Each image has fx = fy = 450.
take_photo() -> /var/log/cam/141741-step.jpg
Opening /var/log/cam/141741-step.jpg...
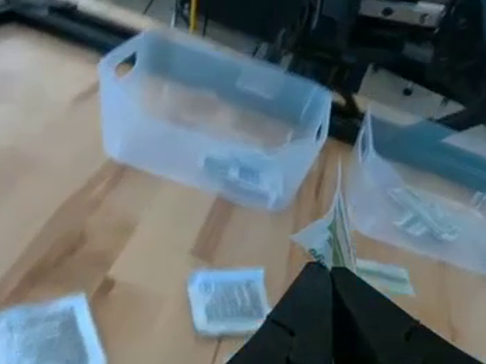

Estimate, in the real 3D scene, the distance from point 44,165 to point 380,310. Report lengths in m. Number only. 0.363
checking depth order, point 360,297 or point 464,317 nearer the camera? point 360,297
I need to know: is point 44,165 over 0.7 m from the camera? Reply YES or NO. NO
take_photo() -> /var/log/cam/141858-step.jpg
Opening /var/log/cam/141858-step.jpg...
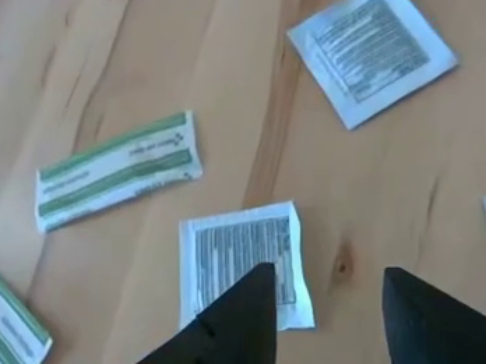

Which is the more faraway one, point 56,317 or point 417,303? point 56,317
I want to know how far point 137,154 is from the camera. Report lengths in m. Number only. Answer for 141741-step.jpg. 0.406
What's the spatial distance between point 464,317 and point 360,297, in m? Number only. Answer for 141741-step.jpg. 0.339
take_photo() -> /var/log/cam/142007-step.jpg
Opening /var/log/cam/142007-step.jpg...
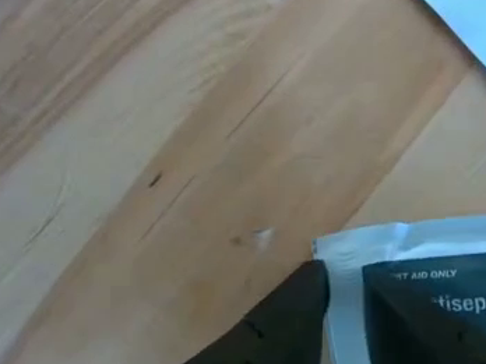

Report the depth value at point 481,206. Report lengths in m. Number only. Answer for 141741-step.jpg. 0.511
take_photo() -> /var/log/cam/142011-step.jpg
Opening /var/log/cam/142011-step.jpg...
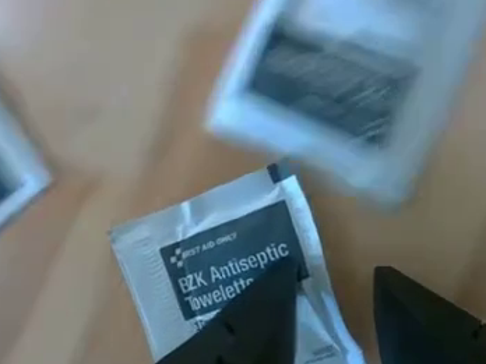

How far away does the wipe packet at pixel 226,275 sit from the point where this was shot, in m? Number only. 0.114
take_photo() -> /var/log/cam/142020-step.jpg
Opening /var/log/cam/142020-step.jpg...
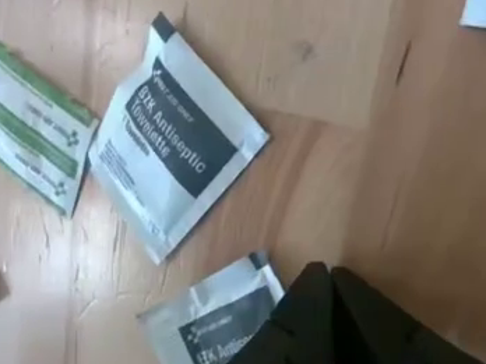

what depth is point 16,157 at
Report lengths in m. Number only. 0.182
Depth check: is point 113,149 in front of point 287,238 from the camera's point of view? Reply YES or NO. NO
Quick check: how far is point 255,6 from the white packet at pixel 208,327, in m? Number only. 0.089
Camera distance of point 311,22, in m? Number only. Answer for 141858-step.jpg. 0.207
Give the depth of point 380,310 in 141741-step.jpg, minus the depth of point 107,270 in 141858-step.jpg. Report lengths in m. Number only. -0.128
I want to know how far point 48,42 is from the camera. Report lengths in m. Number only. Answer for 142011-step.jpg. 0.133
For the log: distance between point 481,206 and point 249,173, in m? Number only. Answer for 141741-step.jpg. 0.302
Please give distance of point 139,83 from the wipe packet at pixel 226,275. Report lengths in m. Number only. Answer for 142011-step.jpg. 0.056
